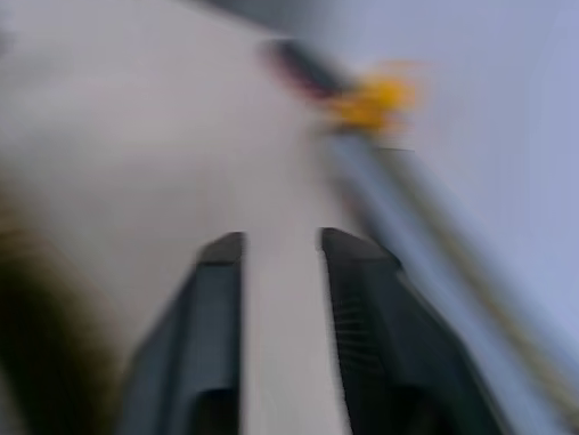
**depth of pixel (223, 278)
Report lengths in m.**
0.073 m.

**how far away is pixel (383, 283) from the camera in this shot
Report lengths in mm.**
74 mm.

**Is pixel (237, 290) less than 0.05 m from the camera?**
No.

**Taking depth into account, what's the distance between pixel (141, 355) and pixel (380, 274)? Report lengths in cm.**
4.0 cm.

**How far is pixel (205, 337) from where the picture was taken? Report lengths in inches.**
2.5 in.

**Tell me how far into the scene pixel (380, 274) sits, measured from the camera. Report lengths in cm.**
7.6 cm.

